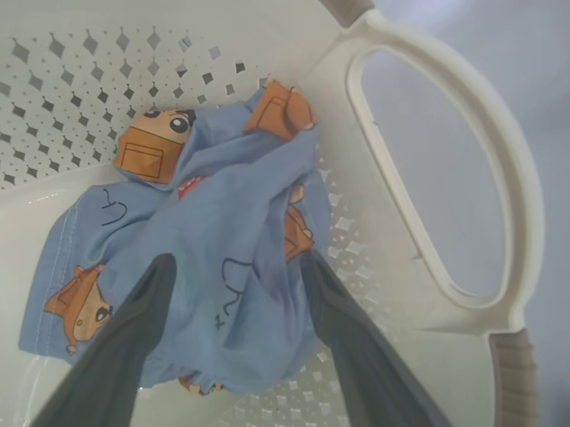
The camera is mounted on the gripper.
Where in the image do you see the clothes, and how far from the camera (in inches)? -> (223, 201), 4.1 inches
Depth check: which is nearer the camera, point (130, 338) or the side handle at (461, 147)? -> point (130, 338)
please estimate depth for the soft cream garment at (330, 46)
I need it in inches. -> Not in this picture
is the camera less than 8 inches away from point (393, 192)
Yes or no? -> Yes
